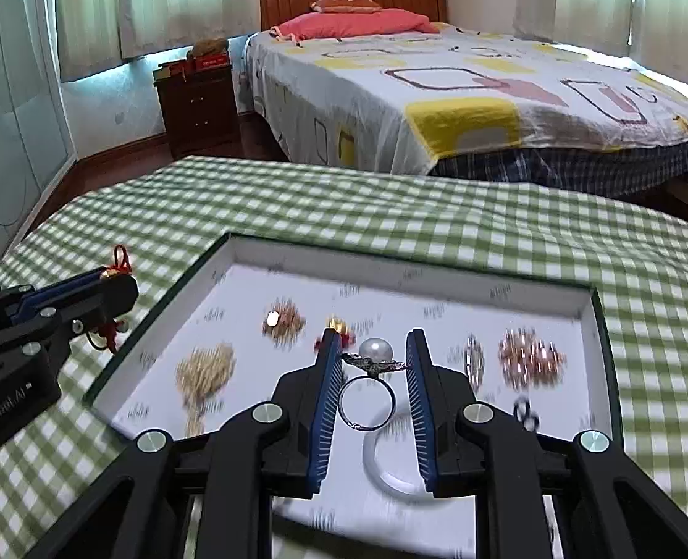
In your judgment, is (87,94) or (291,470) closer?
(291,470)

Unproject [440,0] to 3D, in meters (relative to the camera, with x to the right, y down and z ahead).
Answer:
(0.686, -2.079, 2.221)

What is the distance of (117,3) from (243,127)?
1232mm

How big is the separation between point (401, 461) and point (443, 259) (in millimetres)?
199

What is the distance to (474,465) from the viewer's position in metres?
0.07

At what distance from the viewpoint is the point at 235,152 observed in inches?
78.95

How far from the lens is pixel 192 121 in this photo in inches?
77.59

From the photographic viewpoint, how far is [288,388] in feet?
0.30

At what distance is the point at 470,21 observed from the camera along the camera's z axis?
2100 mm

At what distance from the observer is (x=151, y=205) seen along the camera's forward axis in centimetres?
49.0

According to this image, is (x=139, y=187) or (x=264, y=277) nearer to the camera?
(x=264, y=277)

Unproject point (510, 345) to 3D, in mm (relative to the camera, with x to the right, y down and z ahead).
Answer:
(117, 49, 251)

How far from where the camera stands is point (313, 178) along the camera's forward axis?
509 millimetres

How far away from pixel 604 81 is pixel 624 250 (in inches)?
35.83

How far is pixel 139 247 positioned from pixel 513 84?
0.78 meters

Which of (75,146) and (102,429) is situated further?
(75,146)

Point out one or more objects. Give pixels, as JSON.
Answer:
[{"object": "pearl ring", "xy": [370, 387]}]

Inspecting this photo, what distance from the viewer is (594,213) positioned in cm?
42.1
